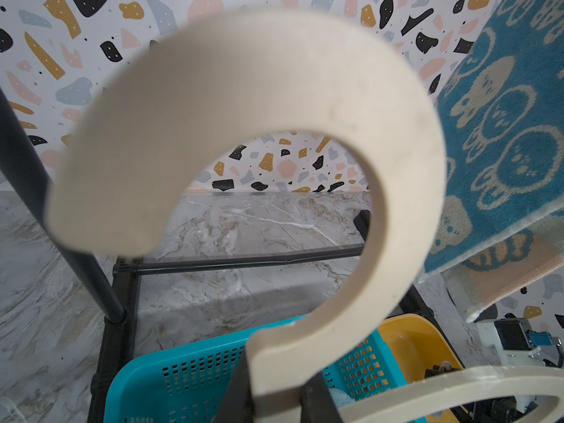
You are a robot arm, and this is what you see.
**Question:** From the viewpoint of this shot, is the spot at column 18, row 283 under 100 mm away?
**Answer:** no

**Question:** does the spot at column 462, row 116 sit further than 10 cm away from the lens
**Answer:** yes

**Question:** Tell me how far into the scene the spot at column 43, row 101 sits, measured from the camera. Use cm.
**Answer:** 35.9 cm

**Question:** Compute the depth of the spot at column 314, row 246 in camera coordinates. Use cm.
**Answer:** 57.6 cm

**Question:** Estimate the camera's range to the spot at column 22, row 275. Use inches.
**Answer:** 14.5 in

